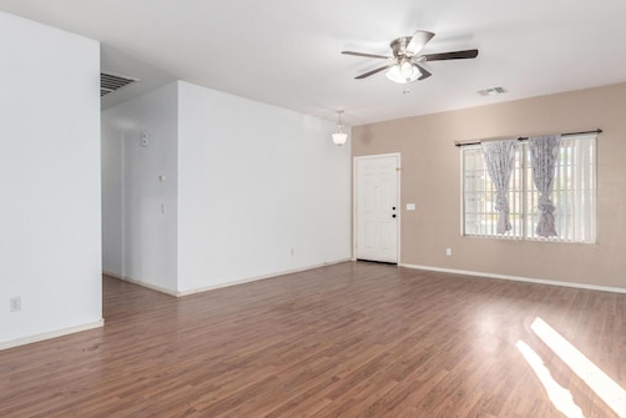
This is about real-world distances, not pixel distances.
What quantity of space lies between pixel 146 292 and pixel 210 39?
3.41 meters

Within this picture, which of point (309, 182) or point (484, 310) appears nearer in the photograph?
point (484, 310)

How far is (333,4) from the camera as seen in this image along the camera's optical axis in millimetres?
2991

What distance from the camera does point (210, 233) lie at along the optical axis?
527 cm

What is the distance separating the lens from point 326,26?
3369 mm

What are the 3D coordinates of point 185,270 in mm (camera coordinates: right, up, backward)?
(-1685, -802, -4965)

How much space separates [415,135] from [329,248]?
2.67 metres

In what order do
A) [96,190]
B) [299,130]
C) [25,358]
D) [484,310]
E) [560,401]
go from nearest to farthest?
[560,401] → [25,358] → [96,190] → [484,310] → [299,130]

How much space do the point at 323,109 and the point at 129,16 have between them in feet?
12.2

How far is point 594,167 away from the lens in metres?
5.31

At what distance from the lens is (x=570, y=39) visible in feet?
12.0

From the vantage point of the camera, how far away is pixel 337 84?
198 inches

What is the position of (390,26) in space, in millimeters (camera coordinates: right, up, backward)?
(692, 1621, -3345)

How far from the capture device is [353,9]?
10.1ft

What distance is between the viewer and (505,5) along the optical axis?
9.89 ft

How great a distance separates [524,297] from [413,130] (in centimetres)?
340

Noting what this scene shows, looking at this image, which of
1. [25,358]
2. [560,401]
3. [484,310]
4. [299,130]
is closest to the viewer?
[560,401]

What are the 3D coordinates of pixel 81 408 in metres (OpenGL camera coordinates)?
(-1.40, -1.21, -2.29)

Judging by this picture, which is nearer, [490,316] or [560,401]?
[560,401]

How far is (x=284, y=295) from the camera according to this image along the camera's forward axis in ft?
16.5

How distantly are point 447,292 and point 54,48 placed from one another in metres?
5.26

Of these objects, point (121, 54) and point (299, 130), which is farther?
point (299, 130)

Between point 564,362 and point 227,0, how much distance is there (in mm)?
3850
